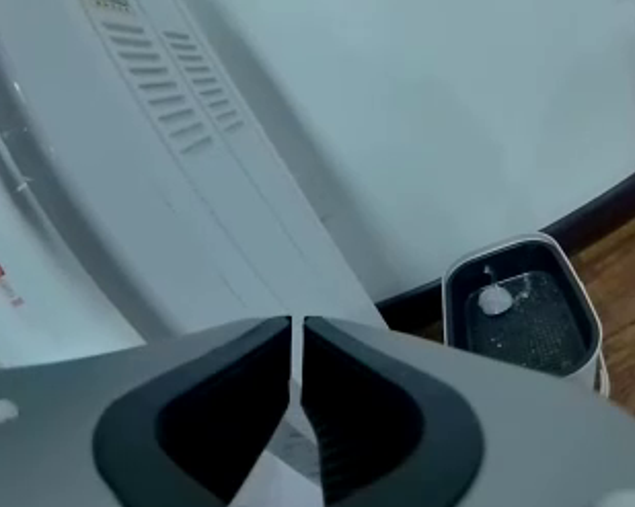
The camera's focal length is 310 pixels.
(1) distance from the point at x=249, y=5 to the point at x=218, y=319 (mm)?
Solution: 464
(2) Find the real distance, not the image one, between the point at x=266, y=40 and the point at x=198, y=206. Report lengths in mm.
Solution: 368
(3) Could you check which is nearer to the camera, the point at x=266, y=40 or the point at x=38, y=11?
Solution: point at x=38, y=11
